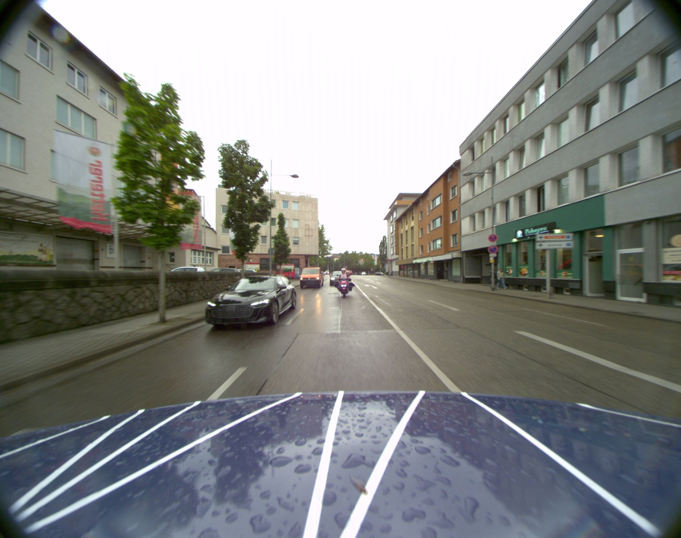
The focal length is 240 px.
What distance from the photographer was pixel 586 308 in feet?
34.0

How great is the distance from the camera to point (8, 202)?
11824 millimetres

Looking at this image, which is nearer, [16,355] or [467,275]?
[16,355]

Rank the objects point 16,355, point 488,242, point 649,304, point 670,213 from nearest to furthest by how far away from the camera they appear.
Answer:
point 16,355, point 670,213, point 649,304, point 488,242

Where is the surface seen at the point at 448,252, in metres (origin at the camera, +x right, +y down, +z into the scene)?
(12.72, -2.29, 28.58)

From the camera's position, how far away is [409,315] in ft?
27.4

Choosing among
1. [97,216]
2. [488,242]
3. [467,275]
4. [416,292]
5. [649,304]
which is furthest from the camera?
[467,275]

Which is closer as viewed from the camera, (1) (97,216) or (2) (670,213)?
(1) (97,216)

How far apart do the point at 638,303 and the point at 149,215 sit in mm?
18803

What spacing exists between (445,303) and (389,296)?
3656 millimetres

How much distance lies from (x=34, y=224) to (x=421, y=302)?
80.1 ft

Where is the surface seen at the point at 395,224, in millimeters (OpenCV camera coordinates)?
(11779, -10382, 52555)

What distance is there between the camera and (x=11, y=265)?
1426cm

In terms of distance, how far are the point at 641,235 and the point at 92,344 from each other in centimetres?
1916

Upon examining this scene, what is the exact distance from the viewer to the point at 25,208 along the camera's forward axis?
492 inches

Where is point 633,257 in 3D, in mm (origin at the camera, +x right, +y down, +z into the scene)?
(13958, -705, 11449)

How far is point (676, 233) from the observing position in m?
11.3

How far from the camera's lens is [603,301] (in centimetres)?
1168

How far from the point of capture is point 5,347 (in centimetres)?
511

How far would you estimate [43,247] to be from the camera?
15.8 metres

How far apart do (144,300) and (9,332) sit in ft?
11.4

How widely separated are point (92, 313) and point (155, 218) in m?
3.20

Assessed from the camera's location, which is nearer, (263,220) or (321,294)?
(263,220)
